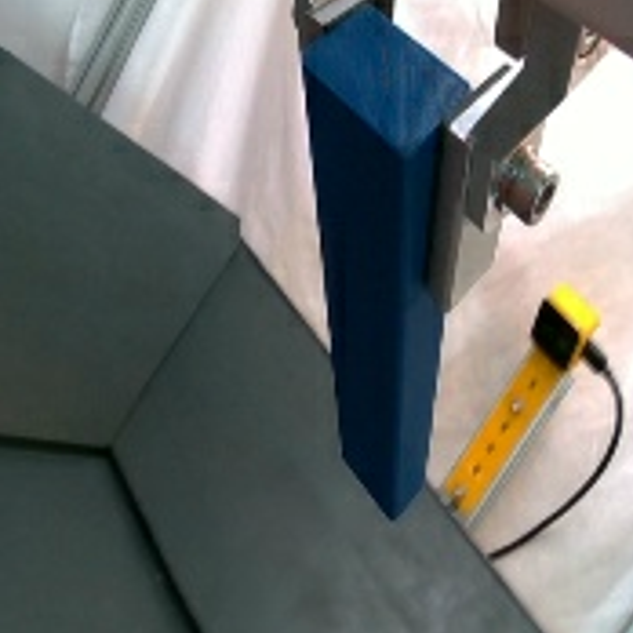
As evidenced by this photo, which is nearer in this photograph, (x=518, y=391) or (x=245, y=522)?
(x=245, y=522)

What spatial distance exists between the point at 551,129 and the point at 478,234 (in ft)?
1.675

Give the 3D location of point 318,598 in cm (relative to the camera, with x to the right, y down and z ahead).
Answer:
(0.2, 15.8, 42.2)

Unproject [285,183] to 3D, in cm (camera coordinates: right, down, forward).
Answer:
(-3.7, -12.4, 71.8)

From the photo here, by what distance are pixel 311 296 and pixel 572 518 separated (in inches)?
12.92

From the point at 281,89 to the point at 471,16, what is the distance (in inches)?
9.74

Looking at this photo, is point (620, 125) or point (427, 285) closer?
point (427, 285)

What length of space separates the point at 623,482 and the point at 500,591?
15.5cm

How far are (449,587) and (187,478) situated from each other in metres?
0.219

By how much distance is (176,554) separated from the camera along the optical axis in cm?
43.6

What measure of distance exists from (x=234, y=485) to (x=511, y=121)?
40.2 centimetres

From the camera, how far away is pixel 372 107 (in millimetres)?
118

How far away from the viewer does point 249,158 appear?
2.493 ft

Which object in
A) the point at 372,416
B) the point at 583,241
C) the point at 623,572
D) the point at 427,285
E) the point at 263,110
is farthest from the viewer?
the point at 263,110

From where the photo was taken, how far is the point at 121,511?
1.495ft

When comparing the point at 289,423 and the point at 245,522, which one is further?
the point at 289,423

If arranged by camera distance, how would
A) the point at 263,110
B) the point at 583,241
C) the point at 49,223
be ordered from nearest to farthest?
1. the point at 49,223
2. the point at 583,241
3. the point at 263,110

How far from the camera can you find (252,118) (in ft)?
2.526

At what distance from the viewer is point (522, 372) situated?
0.513m

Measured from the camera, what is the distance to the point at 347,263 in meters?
0.151

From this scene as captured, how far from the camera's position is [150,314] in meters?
0.524

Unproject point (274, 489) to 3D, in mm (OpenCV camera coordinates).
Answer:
(-34, 106, 469)

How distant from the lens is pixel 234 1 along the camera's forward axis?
2.727ft
